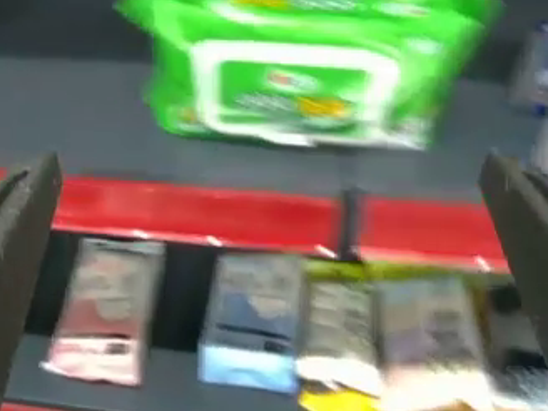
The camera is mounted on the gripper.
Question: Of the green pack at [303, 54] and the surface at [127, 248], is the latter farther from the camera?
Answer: Yes.

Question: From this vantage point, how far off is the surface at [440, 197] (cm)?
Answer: About 34.5 cm from the camera.

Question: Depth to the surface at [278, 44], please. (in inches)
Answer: Roughly 12.3 in from the viewpoint.

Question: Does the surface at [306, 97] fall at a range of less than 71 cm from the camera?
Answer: Yes.

